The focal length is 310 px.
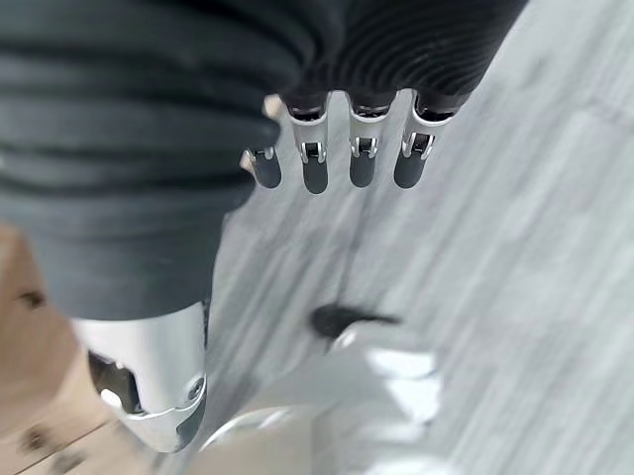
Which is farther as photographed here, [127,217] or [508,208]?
[508,208]

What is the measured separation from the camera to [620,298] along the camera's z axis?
54.7 cm

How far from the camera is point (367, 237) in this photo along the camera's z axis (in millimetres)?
604

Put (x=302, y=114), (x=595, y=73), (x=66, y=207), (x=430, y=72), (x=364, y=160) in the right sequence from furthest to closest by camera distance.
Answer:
(x=595, y=73), (x=364, y=160), (x=302, y=114), (x=430, y=72), (x=66, y=207)

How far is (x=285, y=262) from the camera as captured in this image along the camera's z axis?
62.7 centimetres

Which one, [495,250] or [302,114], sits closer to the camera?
[302,114]

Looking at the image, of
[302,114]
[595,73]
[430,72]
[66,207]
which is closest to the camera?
[66,207]

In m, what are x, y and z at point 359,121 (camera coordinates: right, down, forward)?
(0.025, -0.057, 0.136)

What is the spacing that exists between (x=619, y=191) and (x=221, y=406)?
2.791 feet

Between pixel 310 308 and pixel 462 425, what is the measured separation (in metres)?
0.356

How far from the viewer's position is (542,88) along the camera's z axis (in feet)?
1.829

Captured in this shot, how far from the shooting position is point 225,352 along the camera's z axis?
2.128 ft

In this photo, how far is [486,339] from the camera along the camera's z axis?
1.899ft

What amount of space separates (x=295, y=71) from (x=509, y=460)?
0.772 metres

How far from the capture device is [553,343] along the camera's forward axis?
0.564 m

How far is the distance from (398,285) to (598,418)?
42.8cm

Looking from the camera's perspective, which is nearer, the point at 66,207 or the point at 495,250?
the point at 66,207

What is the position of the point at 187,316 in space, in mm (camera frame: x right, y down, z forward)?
(-25, 14, 70)

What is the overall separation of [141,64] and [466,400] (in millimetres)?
704

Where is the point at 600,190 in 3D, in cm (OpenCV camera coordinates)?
(53.1, -10.8, 54.8)

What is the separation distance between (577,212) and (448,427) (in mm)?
457

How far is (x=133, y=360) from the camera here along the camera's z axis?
2.69 inches

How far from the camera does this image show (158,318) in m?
0.064
